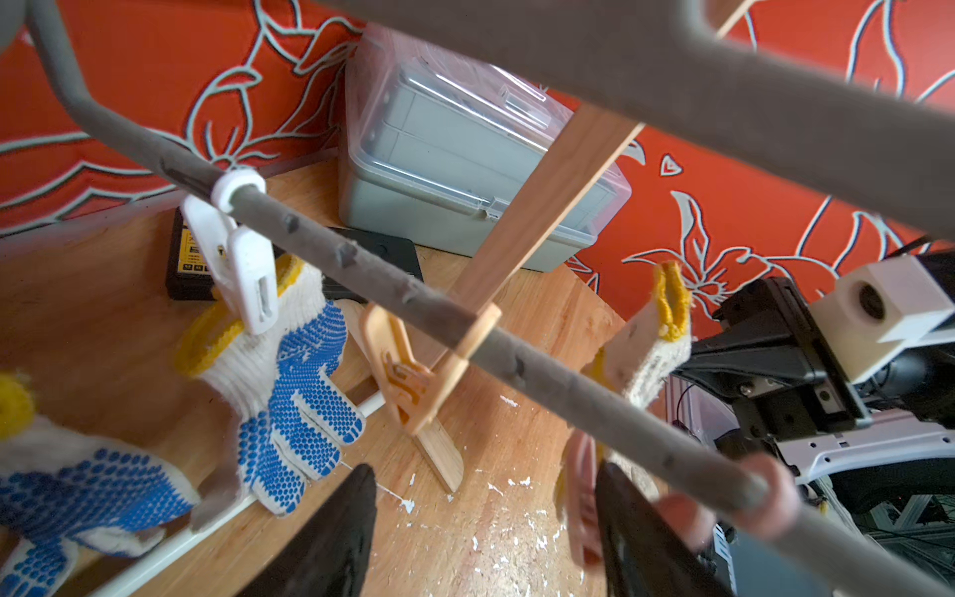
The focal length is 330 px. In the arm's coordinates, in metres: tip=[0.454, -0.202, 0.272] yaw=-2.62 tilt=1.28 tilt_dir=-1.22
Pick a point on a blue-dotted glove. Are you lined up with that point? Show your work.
Blue-dotted glove: pixel (290, 372)
Where the gripper would land if lowered vertically: (316, 572)
Error right in the image ≈ -0.064 m
Error up in the image ≈ 0.083 m
Image right, in the arm's axes = (cos(yaw), sin(yaw)) = (cos(-2.62), sin(-2.62)) = (-0.867, -0.498)
Image up, in the arm's axes = (-sin(yaw), cos(yaw)) = (0.498, -0.867)
Move = error right × image right + error up × image up = -0.064 × (-0.867, -0.498) + 0.083 × (0.498, -0.867) = (0.097, -0.040) m
New position = tip + move = (0.454, -0.202) + (0.097, -0.040) = (0.551, -0.242) m
Distance to move = √(0.097² + (-0.040)²) = 0.105 m
Lined up (within 0.02 m)? 0.105 ≥ 0.02, so no
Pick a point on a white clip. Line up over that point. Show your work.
White clip: pixel (248, 278)
Where the gripper would land if lowered vertically: (316, 572)
Error right in the image ≈ -0.086 m
Error up in the image ≈ 0.067 m
Image right, in the arm's axes = (cos(yaw), sin(yaw)) = (cos(-2.62), sin(-2.62)) = (-0.867, -0.498)
Image up, in the arm's axes = (-sin(yaw), cos(yaw)) = (0.498, -0.867)
Move = error right × image right + error up × image up = -0.086 × (-0.867, -0.498) + 0.067 × (0.498, -0.867) = (0.108, -0.015) m
New position = tip + move = (0.454, -0.202) + (0.108, -0.015) = (0.562, -0.217) m
Distance to move = √(0.108² + (-0.015)²) = 0.109 m
Lined up before moving (within 0.02 m)? 0.109 ≥ 0.02, so no
